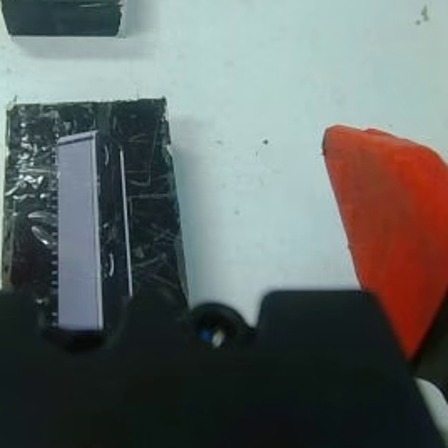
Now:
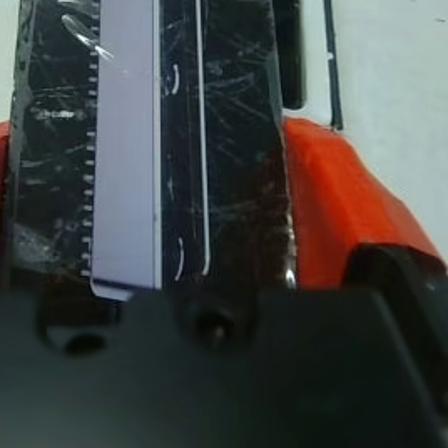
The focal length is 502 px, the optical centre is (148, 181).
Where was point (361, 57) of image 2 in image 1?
out of view
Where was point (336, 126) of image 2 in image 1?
out of view
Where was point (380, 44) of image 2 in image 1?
out of view
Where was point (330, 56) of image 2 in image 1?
out of view
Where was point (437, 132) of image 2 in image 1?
out of view
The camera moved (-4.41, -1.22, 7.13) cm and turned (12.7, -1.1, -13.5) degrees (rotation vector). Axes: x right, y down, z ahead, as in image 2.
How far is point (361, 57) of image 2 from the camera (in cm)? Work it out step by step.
Same point in image 1: out of view, so can't triangulate
Depth ≈ 18.5 cm
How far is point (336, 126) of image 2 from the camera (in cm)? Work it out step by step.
Same point in image 1: out of view, so can't triangulate
Depth ≈ 13.2 cm
